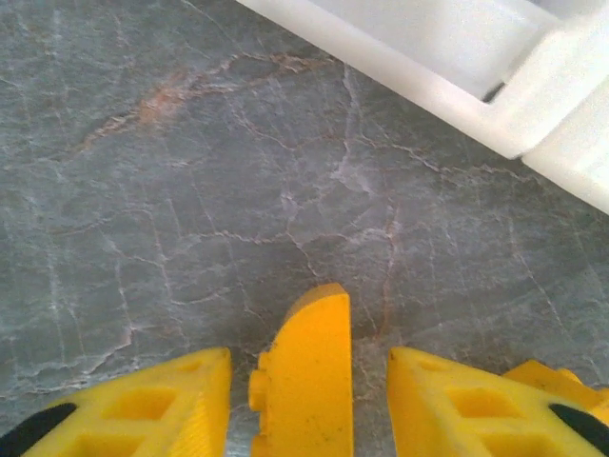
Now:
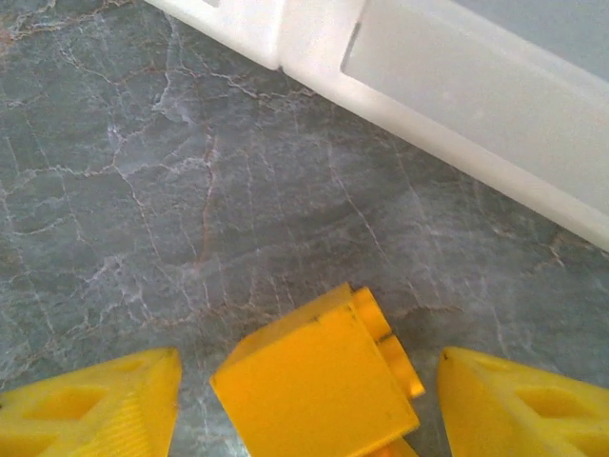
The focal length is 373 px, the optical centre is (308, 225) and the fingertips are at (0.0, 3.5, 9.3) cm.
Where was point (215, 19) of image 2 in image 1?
[472, 111]
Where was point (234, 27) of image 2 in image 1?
[492, 121]
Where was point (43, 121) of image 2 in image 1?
[210, 184]
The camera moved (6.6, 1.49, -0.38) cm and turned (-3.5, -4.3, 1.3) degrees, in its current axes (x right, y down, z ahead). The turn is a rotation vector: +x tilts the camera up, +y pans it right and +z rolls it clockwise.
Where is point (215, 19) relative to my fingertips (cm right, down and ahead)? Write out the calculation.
Match in image 1: (472, 111)
Lens distortion: small
With the camera's turn undone = (472, 111) rotated by (3.5, 4.3, -1.3) degrees = (508, 76)
Shift in x = 508 − 215 = 293 px
Pixels from centre = 508 − 308 = 200 px
Depth = (focal length × move right − pixels from centre × move ahead) / shift = (373 × 6.6 − 200 × (-0.38)) / 293 = (2461.8 − (-76)) / 293 = 2537.8 / 293 = 8.7 cm
Right of the camera = (x − centre x) × depth / focal length = (215 − 308) × 8.7 / 373 = -2.2 cm
Down from the camera = (y − centre y) × depth / focal length = (19 − 225) × 8.7 / 373 = -4.8 cm
Offset = (right, down, depth) − fingertips = (-2.2, -4.8, 8.7) − (0.0, 3.5, 9.3) = (-2.2, -8.3, -0.6) cm
Between the fingers? no
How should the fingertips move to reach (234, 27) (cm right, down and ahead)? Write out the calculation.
Match in image 1: (492, 121)
Lens distortion: small
With the camera's turn undone = (492, 121) rotated by (3.5, 4.3, -1.3) degrees = (530, 86)
Shift in x = 530 − 234 = 296 px
Pixels from centre = 530 − 308 = 222 px
Depth = (focal length × move right − pixels from centre × move ahead) / shift = (373 × 6.6 − 222 × (-0.38)) / 296 = (2461.8 − (-84.36)) / 296 = 2546.16 / 296 = 8.6 cm
Right of the camera = (x − centre x) × depth / focal length = (234 − 308) × 8.6 / 373 = -1.7 cm
Down from the camera = (y − centre y) × depth / focal length = (27 − 225) × 8.6 / 373 = -4.6 cm
Offset = (right, down, depth) − fingertips = (-1.7, -4.6, 8.6) − (0.0, 3.5, 9.3) = (-1.7, -8.1, -0.7) cm
Between the fingers? no
